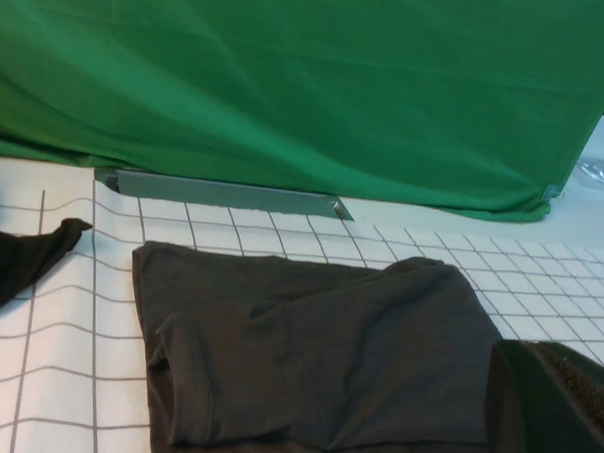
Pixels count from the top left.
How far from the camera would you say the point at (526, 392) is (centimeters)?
Roughly 9.4 centimeters from the viewpoint.

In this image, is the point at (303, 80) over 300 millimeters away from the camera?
yes

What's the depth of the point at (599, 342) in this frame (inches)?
I'd estimate 25.4 inches.

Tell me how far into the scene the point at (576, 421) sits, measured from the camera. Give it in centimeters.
Looks like 8.7 centimeters.

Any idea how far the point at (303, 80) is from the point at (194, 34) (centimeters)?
About 13.0 centimeters.

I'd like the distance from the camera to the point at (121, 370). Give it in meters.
That's 0.417 meters.

